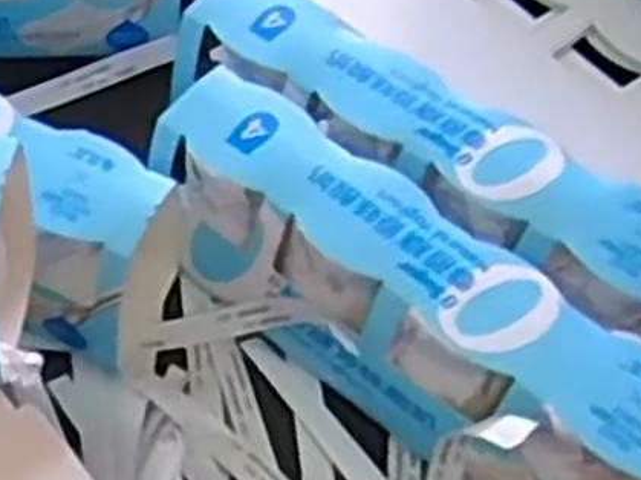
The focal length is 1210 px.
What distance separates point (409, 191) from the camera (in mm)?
547

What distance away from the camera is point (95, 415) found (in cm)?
56.6

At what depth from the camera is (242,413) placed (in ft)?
1.915

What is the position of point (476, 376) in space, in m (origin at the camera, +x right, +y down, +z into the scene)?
(0.062, 0.055, 0.520)

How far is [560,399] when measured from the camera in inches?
19.89

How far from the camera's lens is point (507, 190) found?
551 mm

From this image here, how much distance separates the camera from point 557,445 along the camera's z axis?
0.516 m

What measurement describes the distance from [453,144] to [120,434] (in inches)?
7.97

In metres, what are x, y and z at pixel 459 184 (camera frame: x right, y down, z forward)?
(0.060, -0.026, 0.556)

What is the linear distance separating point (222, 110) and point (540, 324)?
0.546ft

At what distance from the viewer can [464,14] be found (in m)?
0.732

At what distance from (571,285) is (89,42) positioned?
0.298 metres

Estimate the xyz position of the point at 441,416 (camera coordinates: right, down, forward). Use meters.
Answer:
(0.050, 0.076, 0.549)

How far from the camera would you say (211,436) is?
56.5cm

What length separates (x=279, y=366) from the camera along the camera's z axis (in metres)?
0.598
